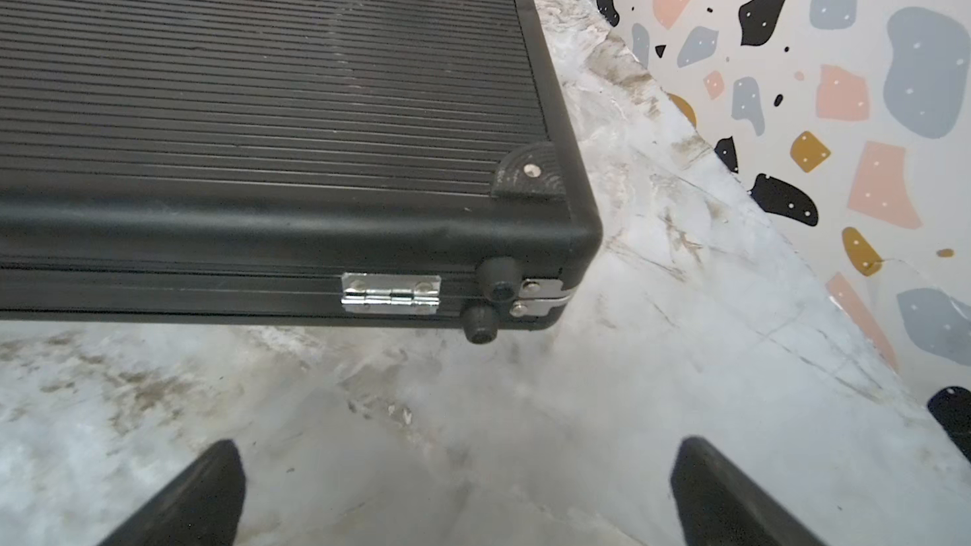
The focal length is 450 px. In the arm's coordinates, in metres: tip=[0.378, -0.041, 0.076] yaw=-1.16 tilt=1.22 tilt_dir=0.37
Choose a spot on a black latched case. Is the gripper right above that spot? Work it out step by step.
Black latched case: at (164, 114)
Going straight down, the gripper lands at: (442, 527)
Error right in the image ≈ -0.099 m
Error up in the image ≈ 0.092 m
Image right, in the arm's axes = (cos(yaw), sin(yaw)) = (cos(-1.16), sin(-1.16)) = (0.399, -0.917)
Image up, in the arm's axes = (-sin(yaw), cos(yaw)) = (0.917, 0.399)
Move = error right × image right + error up × image up = -0.099 × (0.399, -0.917) + 0.092 × (0.917, 0.399) = (0.045, 0.127) m
New position = tip + move = (0.378, -0.041) + (0.045, 0.127) = (0.423, 0.086) m
Length of the move = √(0.045² + 0.127²) = 0.135 m
Lined up (within 0.02 m)? 0.135 ≥ 0.02, so no
